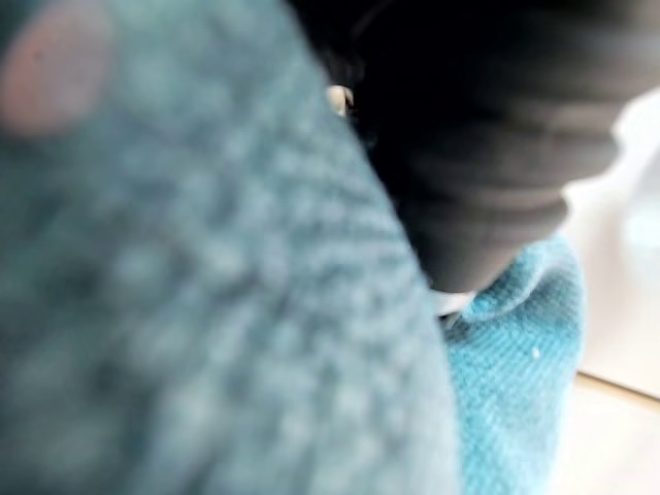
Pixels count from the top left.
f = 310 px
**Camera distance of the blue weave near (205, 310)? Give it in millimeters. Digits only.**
74

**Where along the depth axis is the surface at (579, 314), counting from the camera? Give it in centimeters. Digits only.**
9.7

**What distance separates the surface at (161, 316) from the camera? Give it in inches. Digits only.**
2.7

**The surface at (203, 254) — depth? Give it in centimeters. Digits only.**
7.2

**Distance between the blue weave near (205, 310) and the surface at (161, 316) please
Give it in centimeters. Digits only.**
0.9

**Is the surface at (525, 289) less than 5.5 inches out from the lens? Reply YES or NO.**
YES

